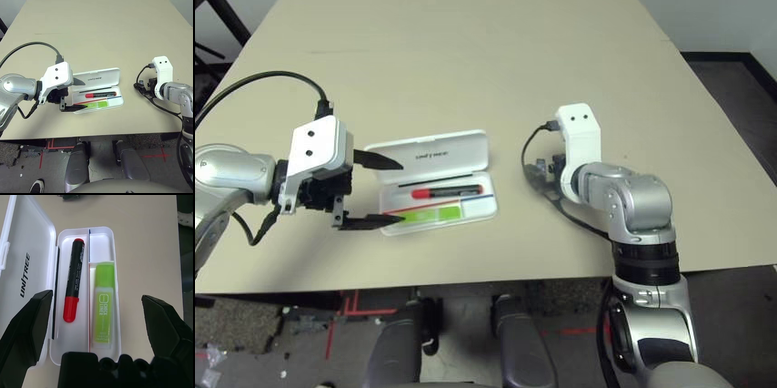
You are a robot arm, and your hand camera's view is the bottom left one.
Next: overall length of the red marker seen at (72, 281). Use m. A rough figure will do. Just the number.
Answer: 0.12
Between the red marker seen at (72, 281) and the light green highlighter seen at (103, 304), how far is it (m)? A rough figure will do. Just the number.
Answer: 0.05
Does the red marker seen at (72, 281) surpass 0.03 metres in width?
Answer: No
